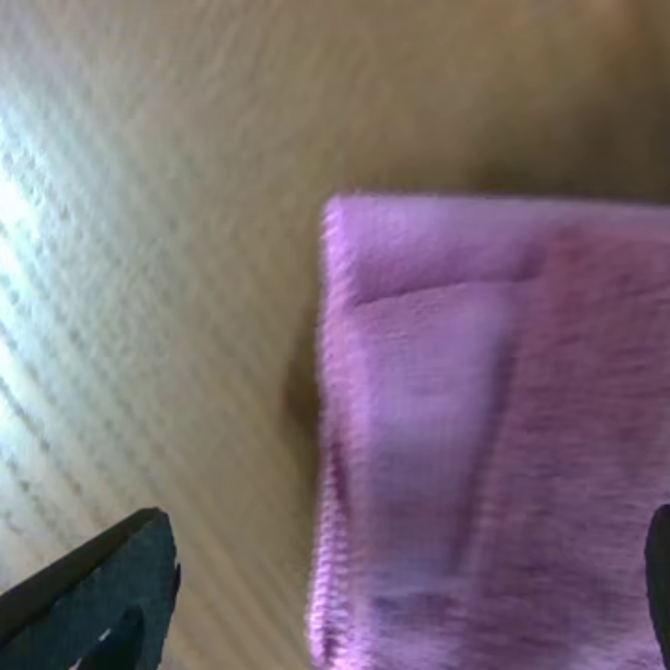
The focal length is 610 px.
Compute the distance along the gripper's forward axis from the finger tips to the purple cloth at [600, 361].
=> 0.043 m.
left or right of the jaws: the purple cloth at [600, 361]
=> Right.
